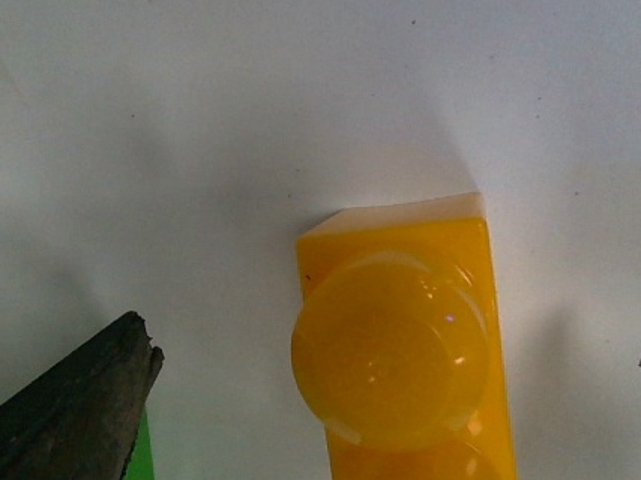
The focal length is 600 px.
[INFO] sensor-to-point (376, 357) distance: 8 centimetres
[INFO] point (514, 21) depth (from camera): 12 centimetres
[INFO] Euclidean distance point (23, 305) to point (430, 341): 12 centimetres
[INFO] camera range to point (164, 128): 14 centimetres
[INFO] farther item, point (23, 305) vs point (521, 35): point (23, 305)
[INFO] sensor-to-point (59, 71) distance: 14 centimetres
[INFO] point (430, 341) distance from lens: 8 centimetres
